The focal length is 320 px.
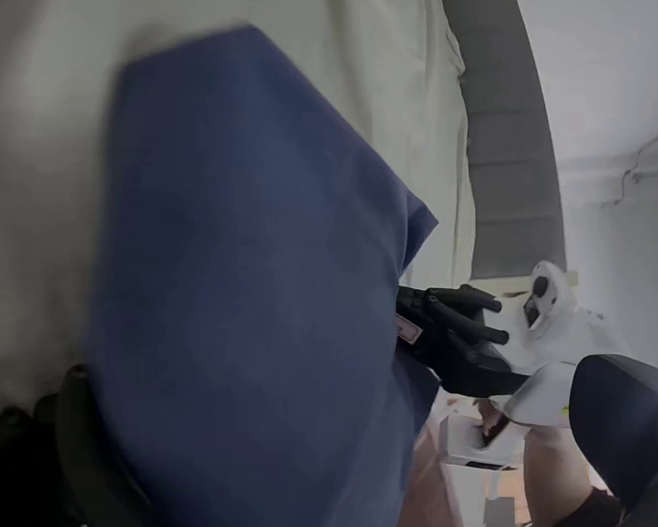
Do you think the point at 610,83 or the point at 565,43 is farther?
the point at 610,83

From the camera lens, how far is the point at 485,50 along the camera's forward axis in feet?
2.36

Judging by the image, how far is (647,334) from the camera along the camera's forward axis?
2.27 meters

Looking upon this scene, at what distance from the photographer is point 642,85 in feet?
4.21

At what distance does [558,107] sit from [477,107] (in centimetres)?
200.1

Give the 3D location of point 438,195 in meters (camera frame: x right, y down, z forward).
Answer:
(0.179, -0.109, 0.490)

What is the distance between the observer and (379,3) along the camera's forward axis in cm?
20.6

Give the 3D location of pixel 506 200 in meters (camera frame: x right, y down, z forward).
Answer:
(0.471, -0.156, 0.742)

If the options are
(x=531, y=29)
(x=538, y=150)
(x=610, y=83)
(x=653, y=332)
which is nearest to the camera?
(x=538, y=150)

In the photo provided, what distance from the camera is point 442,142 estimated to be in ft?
1.76

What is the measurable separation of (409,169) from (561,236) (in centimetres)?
63.6

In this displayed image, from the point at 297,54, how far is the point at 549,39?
1.93m

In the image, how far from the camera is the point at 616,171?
2.60m

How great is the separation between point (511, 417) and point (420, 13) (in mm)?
523

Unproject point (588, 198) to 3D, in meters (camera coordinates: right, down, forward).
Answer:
(3.063, -0.651, 2.830)

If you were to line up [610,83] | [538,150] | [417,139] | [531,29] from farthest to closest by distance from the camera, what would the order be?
[610,83] > [531,29] > [538,150] > [417,139]

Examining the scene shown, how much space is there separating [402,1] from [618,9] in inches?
64.55

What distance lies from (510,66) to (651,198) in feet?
11.59

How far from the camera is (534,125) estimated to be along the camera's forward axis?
0.69 m

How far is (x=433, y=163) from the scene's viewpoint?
1.505 ft

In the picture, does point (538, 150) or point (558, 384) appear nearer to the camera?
point (558, 384)

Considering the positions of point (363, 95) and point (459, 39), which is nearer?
point (363, 95)

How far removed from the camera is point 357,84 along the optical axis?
0.18 metres
